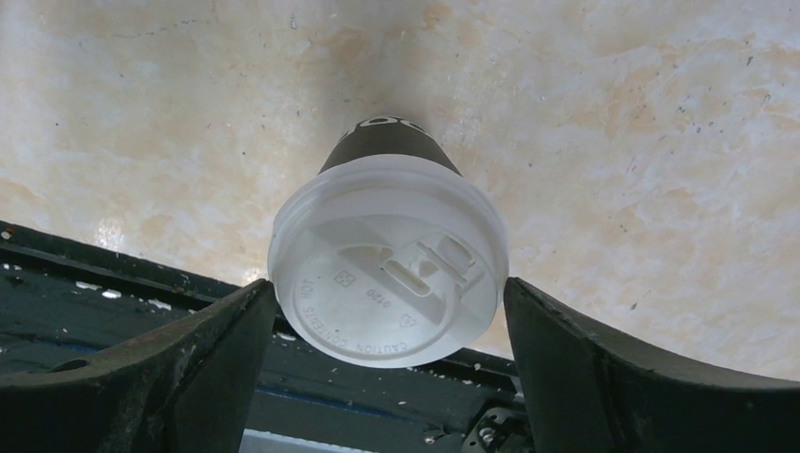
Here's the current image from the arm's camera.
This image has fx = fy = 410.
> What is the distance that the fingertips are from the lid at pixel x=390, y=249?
Around 2.3 centimetres
